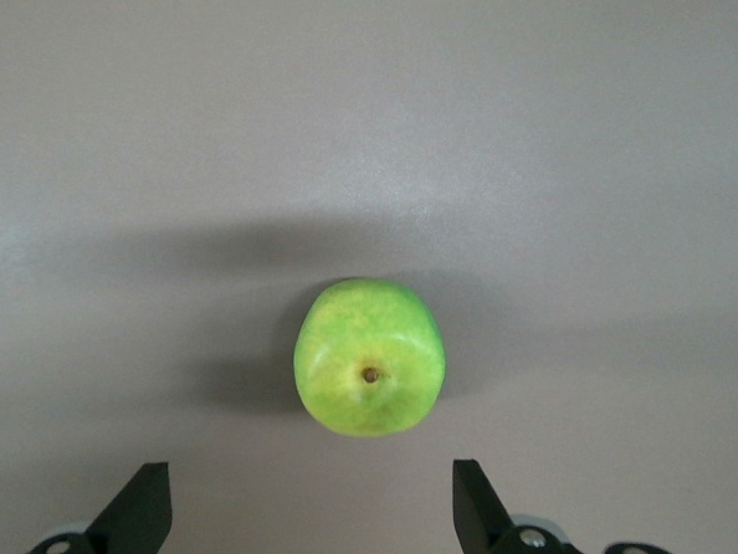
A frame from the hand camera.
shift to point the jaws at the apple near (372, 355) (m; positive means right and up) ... (+0.025, +0.023)
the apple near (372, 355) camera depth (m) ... 0.230
